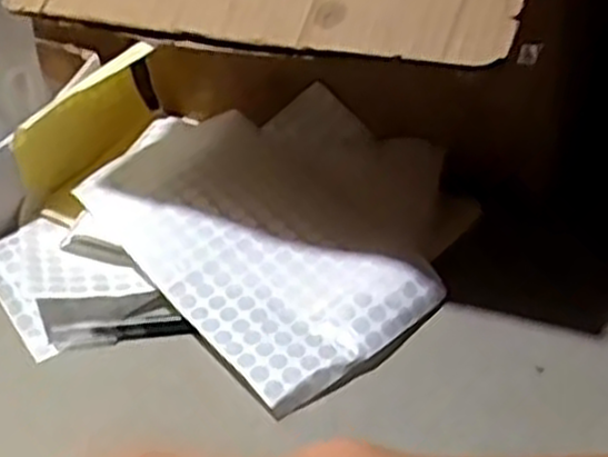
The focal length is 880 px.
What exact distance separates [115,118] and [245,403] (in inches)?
10.57

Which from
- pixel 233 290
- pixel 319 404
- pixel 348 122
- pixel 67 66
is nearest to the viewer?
pixel 319 404

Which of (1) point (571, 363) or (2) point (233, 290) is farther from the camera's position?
(2) point (233, 290)

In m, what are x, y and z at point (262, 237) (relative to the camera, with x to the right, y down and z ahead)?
(-0.024, 0.005, 0.530)

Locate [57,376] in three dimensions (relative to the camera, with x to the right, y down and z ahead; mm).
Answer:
(-137, 83, 500)

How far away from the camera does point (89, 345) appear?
0.511 metres

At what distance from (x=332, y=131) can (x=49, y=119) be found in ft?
0.598

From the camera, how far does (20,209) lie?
58.7cm

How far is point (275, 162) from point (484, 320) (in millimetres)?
174

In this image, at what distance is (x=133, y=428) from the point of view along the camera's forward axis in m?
0.471

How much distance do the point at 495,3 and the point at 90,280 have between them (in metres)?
0.280

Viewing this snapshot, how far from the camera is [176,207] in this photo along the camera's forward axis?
1.803 feet

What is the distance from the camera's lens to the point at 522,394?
0.449 meters

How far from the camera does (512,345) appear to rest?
467 mm

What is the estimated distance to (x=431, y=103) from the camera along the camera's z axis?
21.20 inches

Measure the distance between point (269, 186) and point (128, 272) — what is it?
0.101m

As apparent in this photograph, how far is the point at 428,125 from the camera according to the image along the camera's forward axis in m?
0.547

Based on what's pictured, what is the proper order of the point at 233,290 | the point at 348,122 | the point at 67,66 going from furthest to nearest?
the point at 67,66
the point at 348,122
the point at 233,290

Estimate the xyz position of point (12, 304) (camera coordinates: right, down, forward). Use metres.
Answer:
(-0.172, 0.045, 0.535)

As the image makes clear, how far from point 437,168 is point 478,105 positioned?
5.3 centimetres

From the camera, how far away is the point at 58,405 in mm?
487

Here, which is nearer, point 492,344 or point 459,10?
point 459,10

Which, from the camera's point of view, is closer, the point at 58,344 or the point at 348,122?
the point at 58,344
